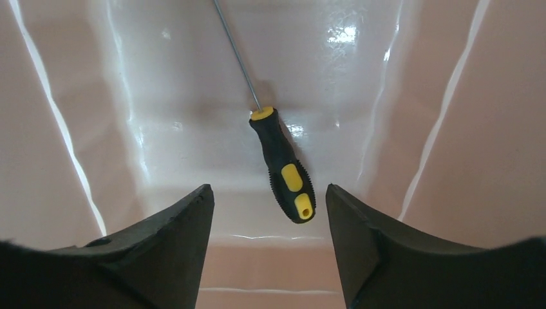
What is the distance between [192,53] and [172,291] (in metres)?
0.119

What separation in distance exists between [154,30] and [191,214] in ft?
0.334

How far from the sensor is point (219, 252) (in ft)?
0.709

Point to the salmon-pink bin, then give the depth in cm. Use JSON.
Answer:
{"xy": [463, 129], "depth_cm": 12.0}

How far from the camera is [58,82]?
137 mm

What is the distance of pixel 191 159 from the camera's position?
7.29 inches

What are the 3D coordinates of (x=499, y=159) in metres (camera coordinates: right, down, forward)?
(0.087, 0.001, 0.105)

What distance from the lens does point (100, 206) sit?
0.555 feet

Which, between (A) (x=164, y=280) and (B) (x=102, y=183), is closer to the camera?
(A) (x=164, y=280)

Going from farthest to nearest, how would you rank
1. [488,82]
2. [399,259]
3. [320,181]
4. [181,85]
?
[320,181], [181,85], [488,82], [399,259]

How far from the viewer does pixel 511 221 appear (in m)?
0.101

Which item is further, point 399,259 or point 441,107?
point 441,107

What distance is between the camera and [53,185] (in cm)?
13.9

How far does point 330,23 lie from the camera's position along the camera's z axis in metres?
0.145

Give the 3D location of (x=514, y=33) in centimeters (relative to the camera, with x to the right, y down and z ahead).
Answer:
(8.6, -4.4, 9.9)

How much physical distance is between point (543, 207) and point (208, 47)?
15.7cm

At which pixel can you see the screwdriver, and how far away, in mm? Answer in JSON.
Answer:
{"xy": [283, 168], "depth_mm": 166}

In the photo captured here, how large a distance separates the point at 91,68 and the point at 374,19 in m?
0.152

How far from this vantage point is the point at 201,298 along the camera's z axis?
19.4 centimetres
